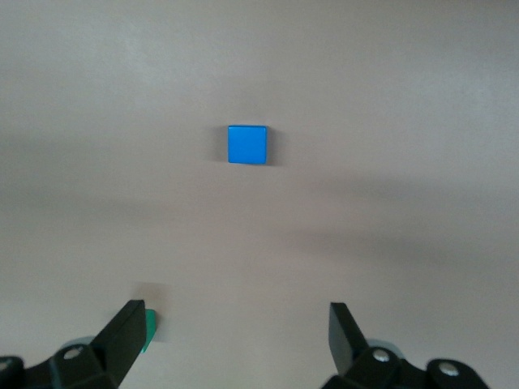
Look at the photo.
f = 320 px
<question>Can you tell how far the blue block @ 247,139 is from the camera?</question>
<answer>~0.409 metres.</answer>
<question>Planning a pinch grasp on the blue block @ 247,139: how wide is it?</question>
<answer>~0.050 metres.</answer>
